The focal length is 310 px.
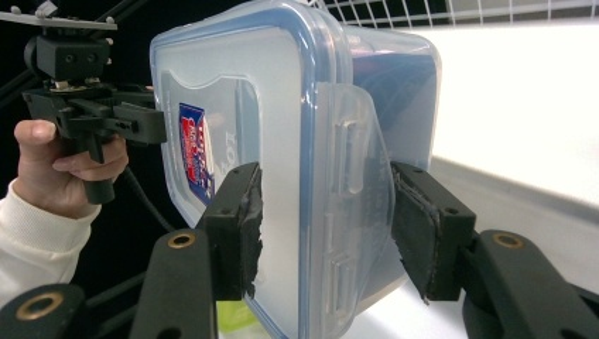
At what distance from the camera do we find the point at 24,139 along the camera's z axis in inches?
9.08

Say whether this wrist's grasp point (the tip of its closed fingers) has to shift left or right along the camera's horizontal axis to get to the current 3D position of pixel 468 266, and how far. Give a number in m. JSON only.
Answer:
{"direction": "right", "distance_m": 0.029}

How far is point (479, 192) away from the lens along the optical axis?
38.2 cm

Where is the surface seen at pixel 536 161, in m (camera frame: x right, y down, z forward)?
(0.286, -0.009, 0.368)

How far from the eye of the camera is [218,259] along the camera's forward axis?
0.235 ft

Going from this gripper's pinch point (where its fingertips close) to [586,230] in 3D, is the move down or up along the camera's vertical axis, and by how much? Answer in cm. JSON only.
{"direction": "down", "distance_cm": 5.5}

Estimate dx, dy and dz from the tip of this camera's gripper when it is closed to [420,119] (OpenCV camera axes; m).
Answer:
(0.040, -0.027, 0.012)

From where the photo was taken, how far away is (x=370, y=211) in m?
0.100

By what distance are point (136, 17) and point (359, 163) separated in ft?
3.892

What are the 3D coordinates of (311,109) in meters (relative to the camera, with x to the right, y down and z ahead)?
(0.003, -0.016, 0.082)

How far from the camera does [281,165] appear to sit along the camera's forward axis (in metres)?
0.098

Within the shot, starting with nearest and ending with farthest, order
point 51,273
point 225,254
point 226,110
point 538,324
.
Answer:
point 538,324, point 225,254, point 226,110, point 51,273

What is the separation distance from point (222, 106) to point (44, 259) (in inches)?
11.69

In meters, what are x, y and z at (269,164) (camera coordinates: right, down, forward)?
(-0.011, -0.002, 0.110)

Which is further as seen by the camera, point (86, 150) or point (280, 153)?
point (86, 150)

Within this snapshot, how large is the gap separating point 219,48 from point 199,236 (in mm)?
103

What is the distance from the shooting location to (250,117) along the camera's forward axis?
4.82 inches

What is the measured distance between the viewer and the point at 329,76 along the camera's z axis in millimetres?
81

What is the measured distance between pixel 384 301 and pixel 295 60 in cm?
34.6

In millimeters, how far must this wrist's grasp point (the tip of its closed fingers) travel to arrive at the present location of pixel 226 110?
72

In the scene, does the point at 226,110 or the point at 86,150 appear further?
the point at 86,150

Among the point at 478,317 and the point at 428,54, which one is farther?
the point at 428,54

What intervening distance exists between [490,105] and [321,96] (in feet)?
1.511

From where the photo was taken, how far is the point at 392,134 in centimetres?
11.2

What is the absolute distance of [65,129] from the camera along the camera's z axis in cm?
21.1

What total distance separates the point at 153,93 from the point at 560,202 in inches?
17.03

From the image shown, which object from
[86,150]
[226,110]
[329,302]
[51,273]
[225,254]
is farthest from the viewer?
[51,273]
